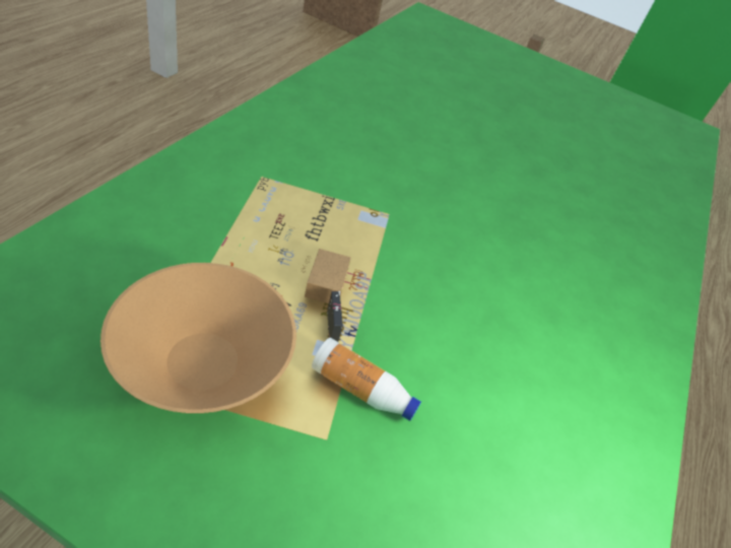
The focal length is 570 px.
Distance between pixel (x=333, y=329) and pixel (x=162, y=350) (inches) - 9 inches
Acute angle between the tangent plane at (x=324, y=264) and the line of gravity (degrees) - 90 degrees
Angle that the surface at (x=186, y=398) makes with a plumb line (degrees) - 45 degrees
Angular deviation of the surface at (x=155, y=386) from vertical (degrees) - 45 degrees
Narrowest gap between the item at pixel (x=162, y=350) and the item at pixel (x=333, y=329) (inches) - 3 inches
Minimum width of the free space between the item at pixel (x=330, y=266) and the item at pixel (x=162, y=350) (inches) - 3 inches
